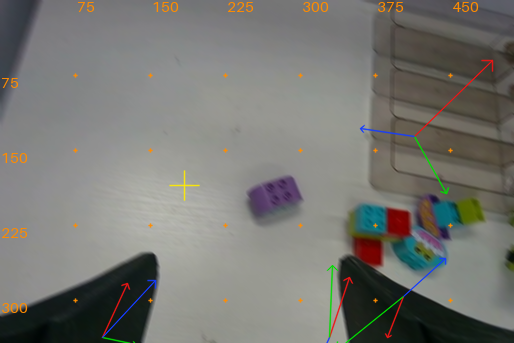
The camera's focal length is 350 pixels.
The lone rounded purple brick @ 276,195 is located 27.1 centimetres from the end effector's fingertips.
